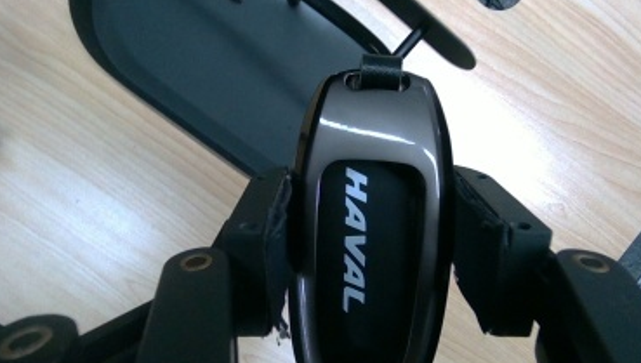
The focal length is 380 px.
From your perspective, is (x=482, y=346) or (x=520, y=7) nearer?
(x=520, y=7)

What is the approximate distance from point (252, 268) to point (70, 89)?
0.349 metres

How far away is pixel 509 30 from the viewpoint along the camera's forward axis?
1.069ft

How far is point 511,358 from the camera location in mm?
357

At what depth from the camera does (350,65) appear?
33.0cm

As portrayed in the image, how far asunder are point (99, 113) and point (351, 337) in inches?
13.08

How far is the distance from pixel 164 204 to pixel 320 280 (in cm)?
28.8

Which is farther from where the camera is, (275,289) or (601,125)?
(601,125)

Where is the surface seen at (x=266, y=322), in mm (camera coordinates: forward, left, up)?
(77, 11, -28)

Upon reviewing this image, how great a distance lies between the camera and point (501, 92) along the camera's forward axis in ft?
1.088

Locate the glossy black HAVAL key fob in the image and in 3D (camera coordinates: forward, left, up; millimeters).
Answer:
(370, 226), at (91, -12, -11)

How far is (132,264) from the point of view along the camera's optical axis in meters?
0.351

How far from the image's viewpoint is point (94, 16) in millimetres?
329

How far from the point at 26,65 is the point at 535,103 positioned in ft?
1.484

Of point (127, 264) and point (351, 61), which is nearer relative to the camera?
point (351, 61)

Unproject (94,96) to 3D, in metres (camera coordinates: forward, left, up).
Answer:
(0.337, 0.199, 0.075)

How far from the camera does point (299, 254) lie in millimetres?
94

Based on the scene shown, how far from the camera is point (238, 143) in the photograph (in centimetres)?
33.8
